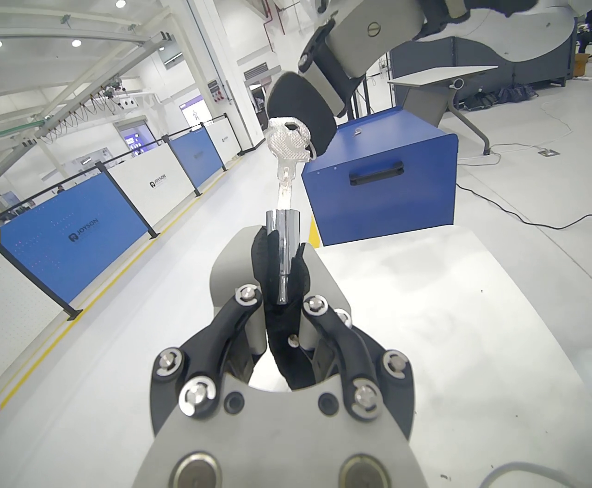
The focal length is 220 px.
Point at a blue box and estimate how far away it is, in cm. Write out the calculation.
Location: (385, 180)
Edge pixels: (304, 186), (456, 160)
Size in the image = √((456 - 304)² + (186 - 160)²) = 154 px
True size ≈ 40.9 cm
Depth = focal length × true size / size in the image = 220 × 40.9 / 154 = 58.4 cm
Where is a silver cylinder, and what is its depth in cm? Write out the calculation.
Location: (282, 221)
Edge pixels: (282, 210), (284, 303)
Size in the image = √((284 - 282)² + (303 - 210)²) = 93 px
True size ≈ 4.9 cm
Depth = focal length × true size / size in the image = 220 × 4.9 / 93 = 11.6 cm
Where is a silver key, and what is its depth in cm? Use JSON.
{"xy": [286, 143], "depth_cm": 12.7}
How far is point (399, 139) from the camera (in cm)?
63.0
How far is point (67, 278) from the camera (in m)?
2.221
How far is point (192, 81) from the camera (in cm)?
542.3
